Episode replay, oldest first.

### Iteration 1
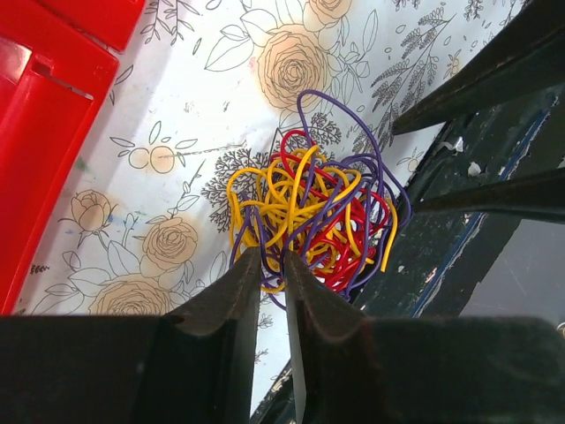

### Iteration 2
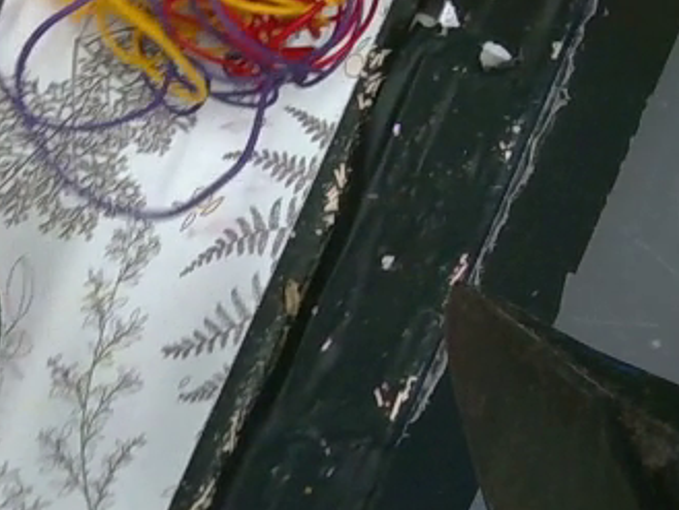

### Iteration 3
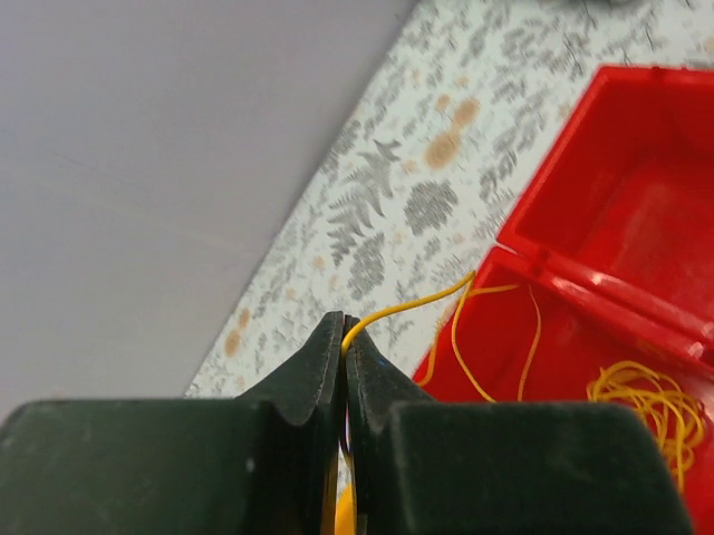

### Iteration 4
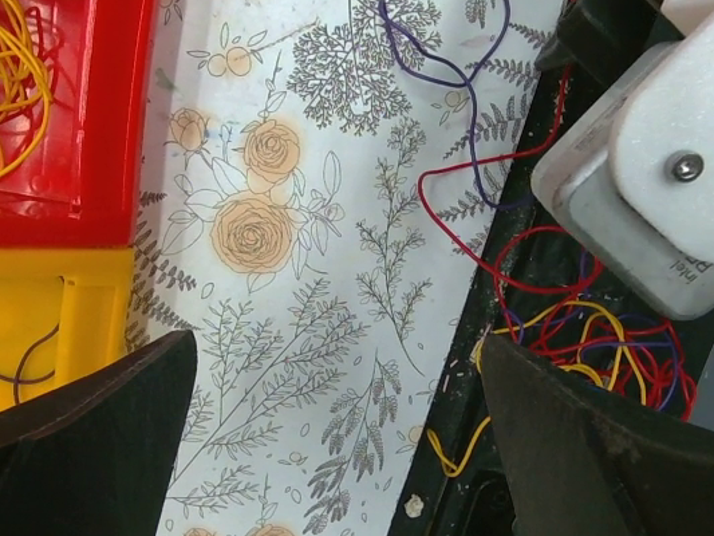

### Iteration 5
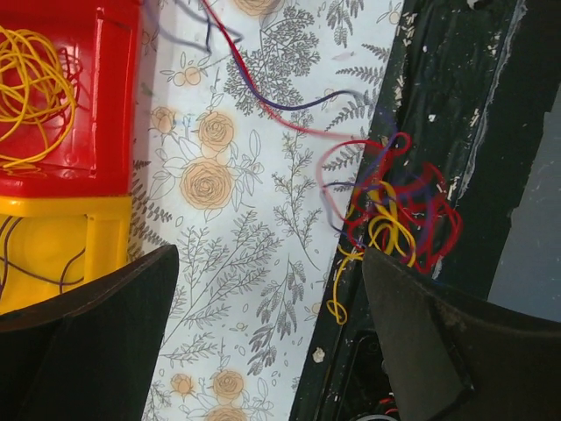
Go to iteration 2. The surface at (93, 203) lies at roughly 26 cm from the camera.
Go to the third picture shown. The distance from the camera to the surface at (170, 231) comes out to 54 cm.
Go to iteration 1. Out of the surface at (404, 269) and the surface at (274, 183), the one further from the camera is the surface at (404, 269).
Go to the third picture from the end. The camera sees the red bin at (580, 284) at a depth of 23 cm.
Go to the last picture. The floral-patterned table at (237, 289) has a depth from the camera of 28 cm.
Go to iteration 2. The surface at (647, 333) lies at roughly 42 cm from the camera.
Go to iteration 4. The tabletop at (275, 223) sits 26 cm from the camera.
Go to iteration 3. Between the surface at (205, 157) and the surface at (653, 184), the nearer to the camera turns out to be the surface at (653, 184).
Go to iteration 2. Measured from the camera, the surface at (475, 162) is 34 cm away.
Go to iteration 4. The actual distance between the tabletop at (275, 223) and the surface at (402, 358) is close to 10 cm.
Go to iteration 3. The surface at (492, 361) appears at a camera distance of 30 cm.
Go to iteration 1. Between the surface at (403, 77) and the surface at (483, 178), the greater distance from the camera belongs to the surface at (483, 178).
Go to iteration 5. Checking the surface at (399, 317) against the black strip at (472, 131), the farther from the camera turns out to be the black strip at (472, 131).
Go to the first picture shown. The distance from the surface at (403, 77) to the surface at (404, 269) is 14 cm.
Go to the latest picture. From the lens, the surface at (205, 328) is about 29 cm away.
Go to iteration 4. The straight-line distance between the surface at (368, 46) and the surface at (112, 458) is 21 cm.
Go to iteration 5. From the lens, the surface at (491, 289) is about 30 cm away.
